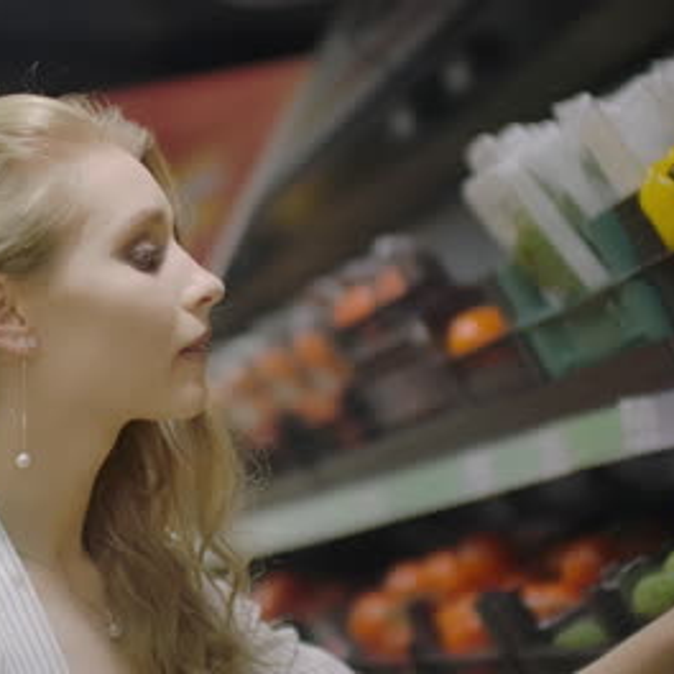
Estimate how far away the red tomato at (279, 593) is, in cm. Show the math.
Edge pixels: (253, 593), (303, 593)
True size ≈ 10.4 cm
Apparent size = 303 - 253 = 50 px
Focal length ≈ 1680 px
Depth = focal length × true size / apparent size = 1680 × 10.4 / 50 = 349.4 cm
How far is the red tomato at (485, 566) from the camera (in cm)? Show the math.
Edge pixels: (461, 561), (513, 561)
True size ≈ 8.7 cm
Apparent size = 513 - 461 = 52 px
Depth = focal length × true size / apparent size = 1680 × 8.7 / 52 = 281.1 cm
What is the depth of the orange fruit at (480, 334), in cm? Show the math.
Edge pixels: (445, 347), (506, 318)
True size ≈ 9.8 cm
Apparent size = √((506 - 445)² + (347 - 318)²) = 68 px
Depth = focal length × true size / apparent size = 1680 × 9.8 / 68 = 242.1 cm
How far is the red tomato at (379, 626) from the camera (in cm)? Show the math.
Edge pixels: (379, 590), (379, 662)
True size ≈ 12.4 cm
Apparent size = 662 - 590 = 72 px
Depth = focal length × true size / apparent size = 1680 × 12.4 / 72 = 289.3 cm
